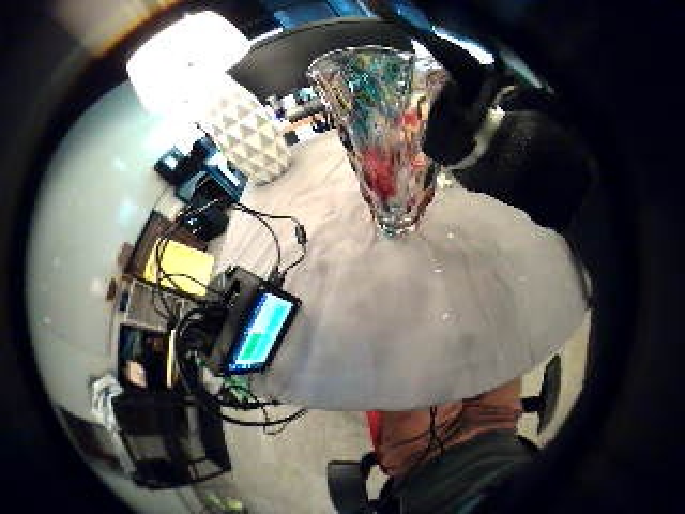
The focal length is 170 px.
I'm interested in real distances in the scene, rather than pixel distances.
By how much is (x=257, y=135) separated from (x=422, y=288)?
1.831ft

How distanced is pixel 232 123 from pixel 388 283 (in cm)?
57.3

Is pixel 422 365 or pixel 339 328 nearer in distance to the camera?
pixel 422 365

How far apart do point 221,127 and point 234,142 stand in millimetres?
66

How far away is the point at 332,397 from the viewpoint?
0.551 feet

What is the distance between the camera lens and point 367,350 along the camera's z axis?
17.8cm

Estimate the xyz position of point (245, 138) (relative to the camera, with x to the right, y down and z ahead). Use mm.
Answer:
(-148, -380, 423)

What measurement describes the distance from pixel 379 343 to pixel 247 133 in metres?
0.60

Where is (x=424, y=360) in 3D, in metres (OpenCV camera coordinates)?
(0.147, 0.111, 0.135)

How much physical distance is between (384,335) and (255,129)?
58.7cm

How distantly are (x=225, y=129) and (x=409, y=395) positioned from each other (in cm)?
70.4

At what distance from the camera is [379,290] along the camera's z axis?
20.6 cm

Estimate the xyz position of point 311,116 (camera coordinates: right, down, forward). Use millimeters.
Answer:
(85, -695, 627)

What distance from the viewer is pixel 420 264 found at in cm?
19.0

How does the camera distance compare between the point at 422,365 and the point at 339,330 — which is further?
the point at 339,330

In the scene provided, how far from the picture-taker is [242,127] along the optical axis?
0.40m

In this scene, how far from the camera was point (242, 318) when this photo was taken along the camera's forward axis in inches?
7.07

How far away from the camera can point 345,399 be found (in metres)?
0.16

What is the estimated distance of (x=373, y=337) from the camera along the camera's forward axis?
18.2 cm

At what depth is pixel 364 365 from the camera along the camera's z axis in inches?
6.71
